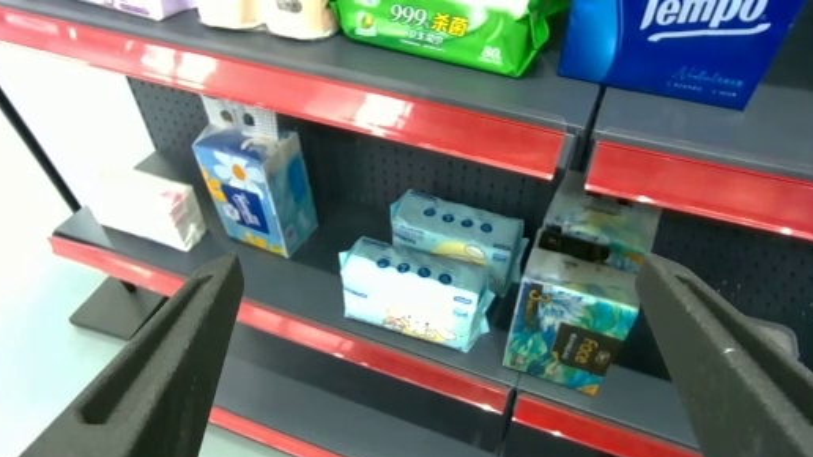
Tell me how wide the upright blue-and-white carton is. I need it in inches. Roughly is fine. Number only. -> 6
Where along the depth axis is the upright blue-and-white carton, counting from the camera, in inches? Roughly is fine. Number only. -> 30
Which is nearer to us in this shot, the blue pack at pixel (683, 38) or the white pack at pixel (145, 208)? -> blue pack
hey which is further back, the green tissue pack at pixel (437, 24) or the teal patterned box -> teal patterned box
